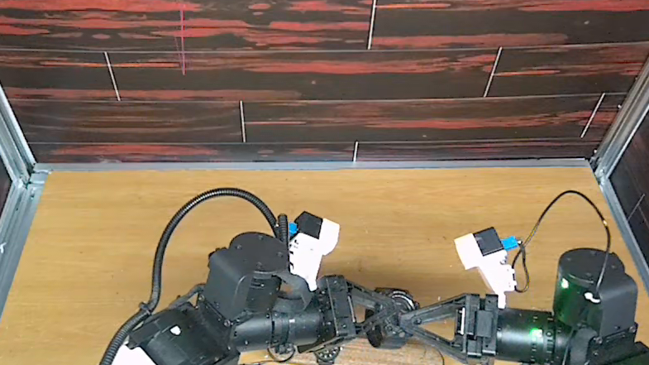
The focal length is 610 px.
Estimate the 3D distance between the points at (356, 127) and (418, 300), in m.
0.554
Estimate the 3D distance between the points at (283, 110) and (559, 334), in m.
0.675
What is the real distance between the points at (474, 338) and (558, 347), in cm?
8.1
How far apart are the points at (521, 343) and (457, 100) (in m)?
0.613
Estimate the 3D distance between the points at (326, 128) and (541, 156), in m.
0.458
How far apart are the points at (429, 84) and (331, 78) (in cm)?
17.9
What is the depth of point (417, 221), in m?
1.156
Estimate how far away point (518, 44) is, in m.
1.027
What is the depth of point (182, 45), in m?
1.023
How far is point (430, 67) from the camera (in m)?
1.055
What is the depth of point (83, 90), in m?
1.100
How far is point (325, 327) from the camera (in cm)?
61.6
